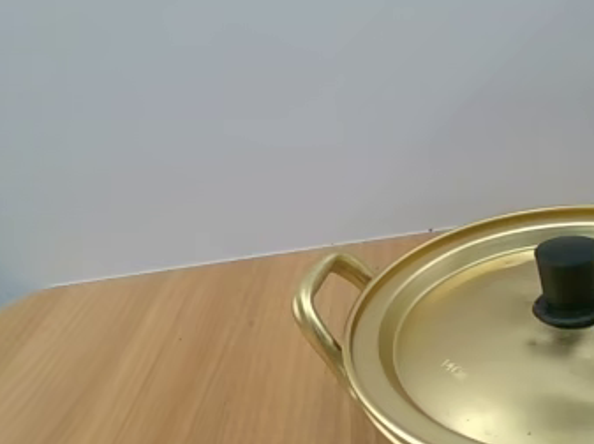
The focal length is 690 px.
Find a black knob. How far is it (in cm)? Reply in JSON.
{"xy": [573, 300], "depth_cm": 23.2}
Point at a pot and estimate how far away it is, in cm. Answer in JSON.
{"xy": [593, 377], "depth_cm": 21.5}
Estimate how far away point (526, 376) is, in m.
0.223
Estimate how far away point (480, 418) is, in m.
0.215
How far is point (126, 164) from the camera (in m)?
0.475
